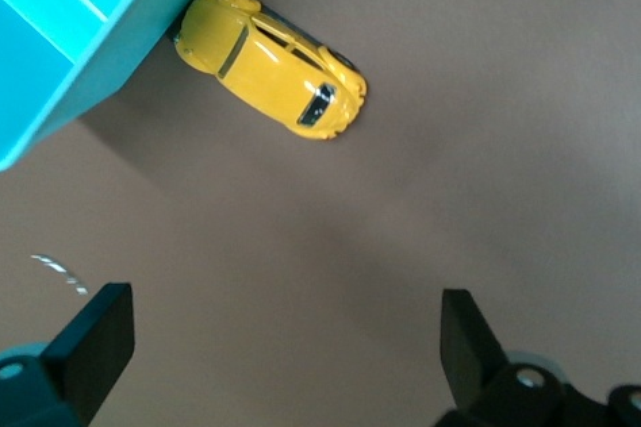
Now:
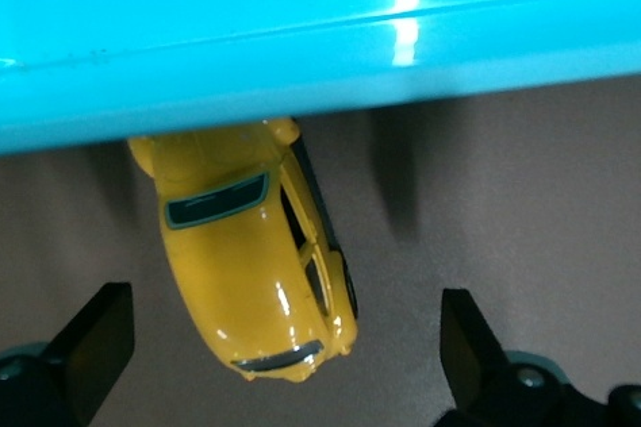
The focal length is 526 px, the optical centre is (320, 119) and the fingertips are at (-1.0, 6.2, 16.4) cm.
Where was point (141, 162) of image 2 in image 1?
[197, 68]
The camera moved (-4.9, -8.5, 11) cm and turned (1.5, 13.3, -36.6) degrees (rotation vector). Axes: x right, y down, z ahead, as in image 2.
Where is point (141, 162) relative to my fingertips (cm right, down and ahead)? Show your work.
In image 1: (197, 68)
Lens distortion: small
Corrected for the turn = (197, 68) rotated by (-1.5, -13.3, 36.6) degrees = (124, -29)
Disparity in y = -29 - 162 = -191 px
Pixels from centre = -29 - 119 = -148 px
Depth = (focal length * move down - pixels from centre * move ahead) / disparity = (526 * (-8.5) - (-148) * 11) / (-191) = (-4471 - (-1628)) / (-191) = -2843 / (-191) = 14.9 cm
Right of the camera = (x - centre x) * depth / focal length = (141 - 320) * 14.9 / 526 = -5.1 cm
Down from the camera = (y - centre y) * depth / focal length = (162 - 119) * 14.9 / 526 = 1.2 cm
From the fingertips = (right, down, depth) - fingertips = (-5.1, 1.2, 14.9) - (-1.0, 6.2, 16.4) = (-4.1, -5.0, -1.5) cm
Between the fingers? no
